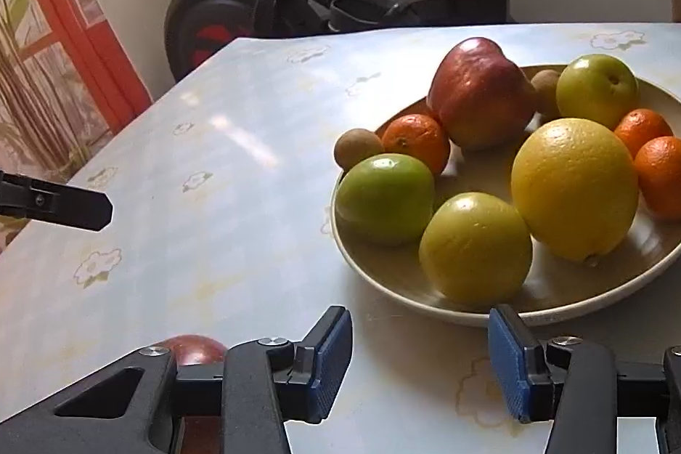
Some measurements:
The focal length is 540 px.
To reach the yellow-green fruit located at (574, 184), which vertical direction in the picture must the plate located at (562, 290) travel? up
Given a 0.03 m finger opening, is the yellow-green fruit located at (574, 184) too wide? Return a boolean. True
